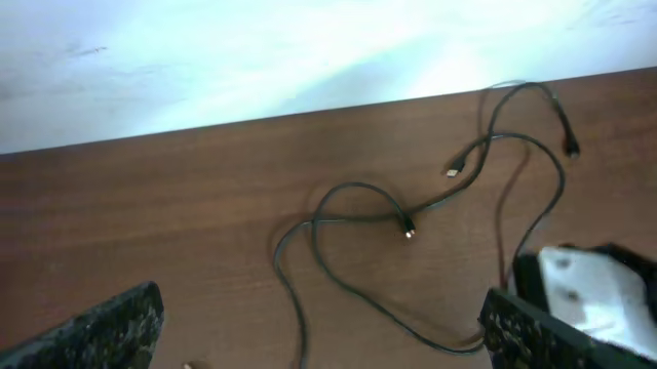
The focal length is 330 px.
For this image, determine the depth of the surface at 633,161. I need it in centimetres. It's 47.7 centimetres away.
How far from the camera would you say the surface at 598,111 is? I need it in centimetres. The camera is 50.4 centimetres from the surface at 598,111.
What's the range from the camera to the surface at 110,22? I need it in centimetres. Somewhere near 30.4 centimetres.
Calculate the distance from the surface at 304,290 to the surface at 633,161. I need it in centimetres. 50.5 centimetres or so.
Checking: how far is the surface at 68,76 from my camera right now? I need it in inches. Looks like 14.1 inches.
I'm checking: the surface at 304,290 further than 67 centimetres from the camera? No
